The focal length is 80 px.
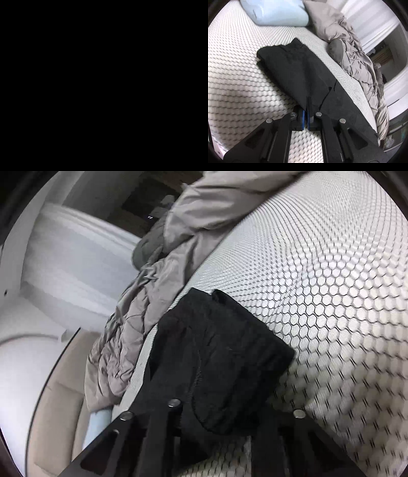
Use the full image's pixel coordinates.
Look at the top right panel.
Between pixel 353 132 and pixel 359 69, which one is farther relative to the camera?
pixel 359 69

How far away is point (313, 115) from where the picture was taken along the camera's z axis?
7.8cm

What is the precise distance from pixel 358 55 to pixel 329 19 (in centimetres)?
40.9

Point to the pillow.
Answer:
[278, 12]

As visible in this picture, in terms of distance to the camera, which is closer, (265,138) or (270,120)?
(265,138)

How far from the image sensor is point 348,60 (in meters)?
0.462

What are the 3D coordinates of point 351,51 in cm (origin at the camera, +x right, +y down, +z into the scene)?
(37.2, -22.9, 52.0)

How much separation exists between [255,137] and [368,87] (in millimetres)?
783

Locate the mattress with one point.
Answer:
(235, 70)

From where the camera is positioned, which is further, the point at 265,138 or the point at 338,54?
the point at 338,54

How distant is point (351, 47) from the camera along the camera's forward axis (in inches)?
20.49

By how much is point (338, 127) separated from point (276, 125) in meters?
0.060

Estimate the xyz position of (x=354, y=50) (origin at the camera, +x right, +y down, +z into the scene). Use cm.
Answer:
(41.9, -25.2, 54.4)

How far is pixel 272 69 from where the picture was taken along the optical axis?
11.5 cm

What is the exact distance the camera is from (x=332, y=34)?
1.535 ft

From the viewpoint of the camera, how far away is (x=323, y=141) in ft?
0.149

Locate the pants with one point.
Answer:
(295, 70)

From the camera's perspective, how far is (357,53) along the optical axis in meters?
0.563

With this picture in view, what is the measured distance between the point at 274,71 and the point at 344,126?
0.119 meters

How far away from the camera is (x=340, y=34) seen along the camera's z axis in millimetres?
484
